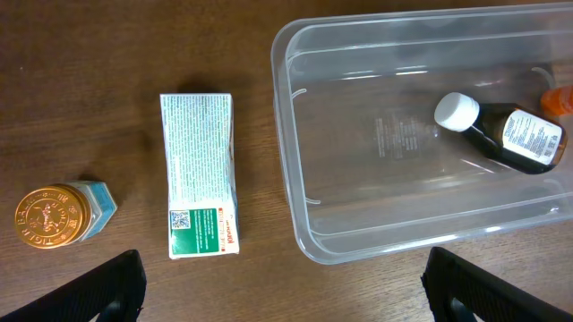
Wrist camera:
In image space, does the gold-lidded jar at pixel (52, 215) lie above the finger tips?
Yes.
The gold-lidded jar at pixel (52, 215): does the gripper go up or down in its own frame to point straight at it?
For pointing at the gold-lidded jar at pixel (52, 215), the required vertical shift in the end effector's frame is down.
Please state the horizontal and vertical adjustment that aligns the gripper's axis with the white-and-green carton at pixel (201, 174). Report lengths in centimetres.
Move 6.1 centimetres to the left and 2.8 centimetres down.
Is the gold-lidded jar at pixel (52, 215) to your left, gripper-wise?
yes
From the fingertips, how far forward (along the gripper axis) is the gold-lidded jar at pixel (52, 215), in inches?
2.8 inches in the pointing direction.
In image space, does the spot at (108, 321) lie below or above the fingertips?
In the frame, the spot at (108, 321) is below the fingertips.
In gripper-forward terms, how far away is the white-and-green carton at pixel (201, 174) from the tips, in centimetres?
11.3 centimetres forward.
